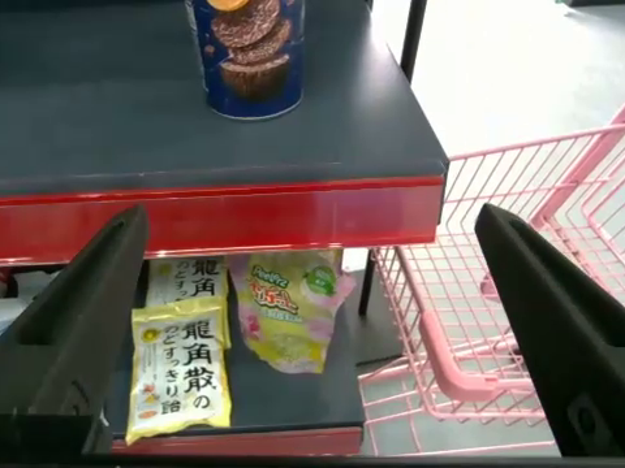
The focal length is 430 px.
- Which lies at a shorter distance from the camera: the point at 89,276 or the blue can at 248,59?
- The point at 89,276
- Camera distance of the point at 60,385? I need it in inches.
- 2.7in
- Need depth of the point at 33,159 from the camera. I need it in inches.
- 9.8in
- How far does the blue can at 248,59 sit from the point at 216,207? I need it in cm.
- 9.2cm
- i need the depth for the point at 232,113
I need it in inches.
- 11.1in
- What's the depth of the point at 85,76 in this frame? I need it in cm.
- 32.7cm
